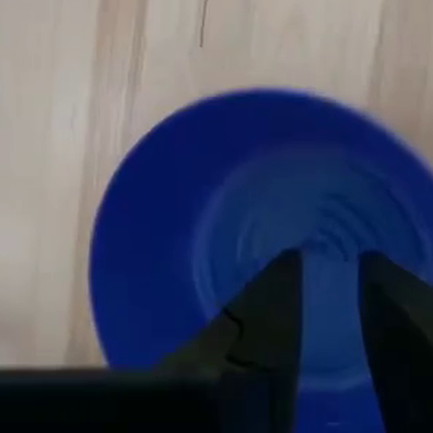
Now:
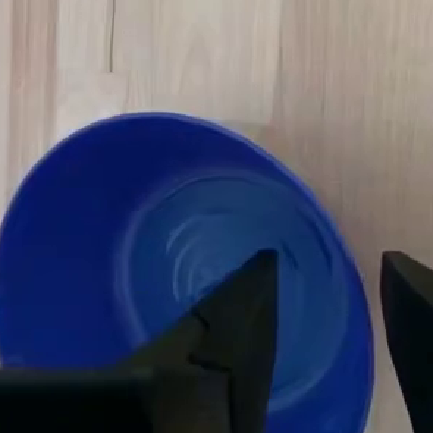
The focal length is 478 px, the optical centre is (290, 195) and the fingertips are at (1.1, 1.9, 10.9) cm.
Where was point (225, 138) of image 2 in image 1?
[327, 109]
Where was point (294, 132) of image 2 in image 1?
[390, 115]
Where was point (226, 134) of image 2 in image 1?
[329, 104]
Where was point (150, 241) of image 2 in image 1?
[232, 217]
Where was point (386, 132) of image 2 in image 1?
out of view
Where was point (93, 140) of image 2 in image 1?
[194, 117]
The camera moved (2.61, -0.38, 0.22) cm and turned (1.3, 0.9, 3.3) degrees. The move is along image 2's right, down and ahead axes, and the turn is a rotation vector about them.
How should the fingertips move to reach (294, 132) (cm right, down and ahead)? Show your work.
In image 1: (390, 115)
Lens distortion: small
Corrected for the turn = (390, 115) rotated by (-1.3, -0.9, -3.3) degrees = (377, 121)
Shift in x = 377 - 294 = 83 px
Pixels from centre = 377 - 290 = 87 px
Depth = (focal length * move right - pixels from centre * move ahead) / shift = (478 * 2.61 - 87 * 0.22) / 83 = (1247.58 - 19.14) / 83 = 1228.44 / 83 = 14.8 cm
Right of the camera = (x - centre x) * depth / focal length = (294 - 290) * 14.8 / 478 = 0.1 cm
Down from the camera = (y - centre y) * depth / focal length = (132 - 195) * 14.8 / 478 = -2.0 cm
Offset = (right, down, depth) - fingertips = (0.1, -2.0, 14.8) - (1.1, 1.9, 10.9) = (-1.0, -3.9, 3.9) cm
Would closing now pinch that exact spot? no
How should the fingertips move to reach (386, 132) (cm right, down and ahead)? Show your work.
In image 1: out of view, so can't triangulate
Depth by eye ≈ 13.8 cm
Right of the camera = (x - centre x) * depth / focal length = (386 - 290) * 13.8 / 478 = 2.8 cm
Down from the camera = (y - centre y) * depth / focal length = (132 - 195) * 13.8 / 478 = -1.8 cm
Offset = (right, down, depth) - fingertips = (2.8, -1.8, 13.8) - (1.1, 1.9, 10.9) = (1.7, -3.7, 2.9) cm
Would closing now pinch that exact spot? no
